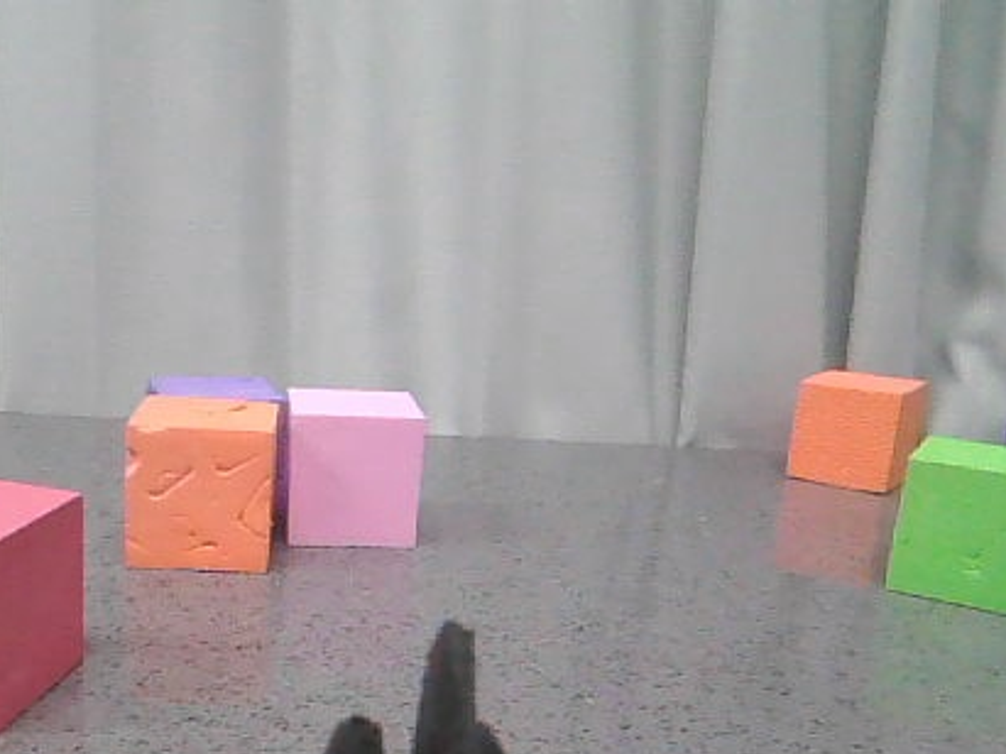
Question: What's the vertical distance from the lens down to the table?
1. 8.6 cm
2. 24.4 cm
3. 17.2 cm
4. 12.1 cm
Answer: 3.

